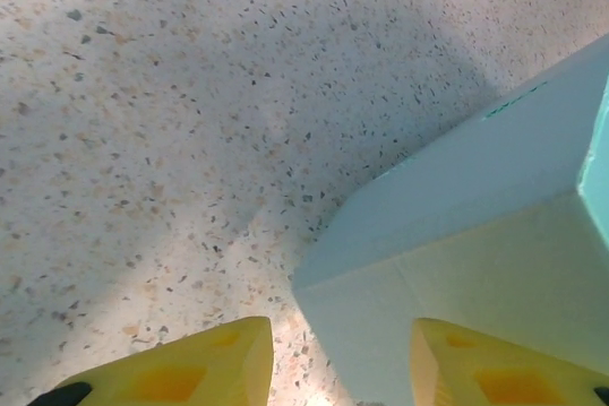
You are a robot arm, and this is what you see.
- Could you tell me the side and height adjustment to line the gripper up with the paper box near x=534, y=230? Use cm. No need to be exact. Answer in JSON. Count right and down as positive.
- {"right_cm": 3, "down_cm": -3}
